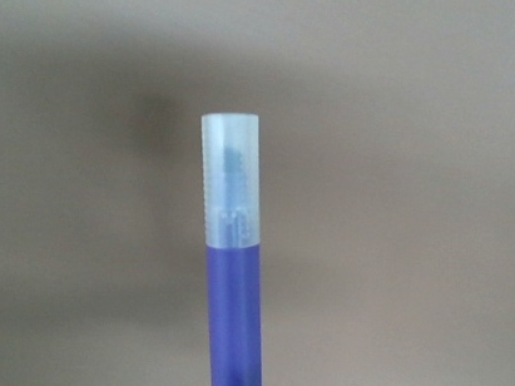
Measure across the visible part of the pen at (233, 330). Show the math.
Real size ≈ 1.5 cm
Edge pixels: (209, 331), (261, 330)
Size in pixels = √((261 − 209)² + (331 − 330)²) = 52 px
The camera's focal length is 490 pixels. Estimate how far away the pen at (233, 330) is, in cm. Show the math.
Distance from the camera = focal length × real size / size in pixels = 490 × 1.5 / 52 = 14.1 cm
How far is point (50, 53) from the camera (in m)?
0.190
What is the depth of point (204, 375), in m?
0.293
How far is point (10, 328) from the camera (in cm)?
25.2
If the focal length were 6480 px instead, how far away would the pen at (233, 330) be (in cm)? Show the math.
Distance from the camera = focal length × real size / size in pixels = 6480 × 1.5 / 52 = 186.9 cm
